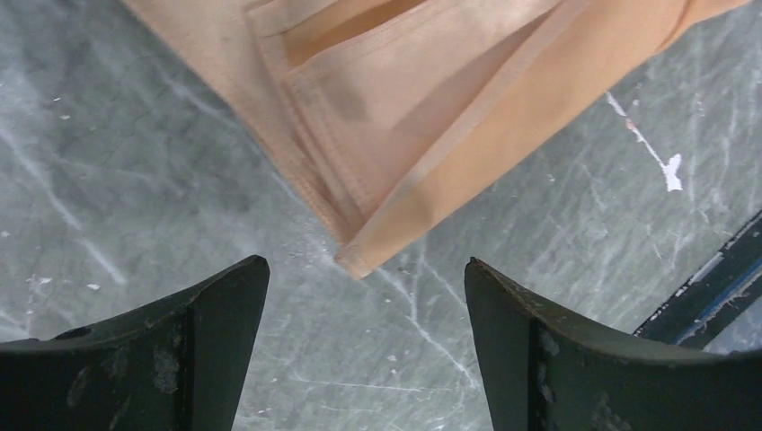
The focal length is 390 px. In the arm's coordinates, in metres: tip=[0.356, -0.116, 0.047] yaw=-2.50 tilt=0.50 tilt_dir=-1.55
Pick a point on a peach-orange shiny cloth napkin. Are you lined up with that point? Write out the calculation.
Peach-orange shiny cloth napkin: pixel (395, 96)
Spot straight below the gripper: (354, 243)
Offset right in the picture ≈ 0.020 m
Offset up in the picture ≈ 0.056 m
Picture right, in the arm's axes = (cos(yaw), sin(yaw)) = (cos(-2.50), sin(-2.50)) = (-0.801, -0.598)
Picture up, in the arm's axes = (-sin(yaw), cos(yaw)) = (0.598, -0.801)
Move = offset right · picture right + offset up · picture up = 0.020 · (-0.801, -0.598) + 0.056 · (0.598, -0.801) = (0.017, -0.057) m
Target = tip + move = (0.356, -0.116) + (0.017, -0.057) = (0.373, -0.173) m
Distance to move = √(0.017² + (-0.057)²) = 0.059 m
Lined up (within 0.02 m)? 0.059 ≥ 0.02, so no
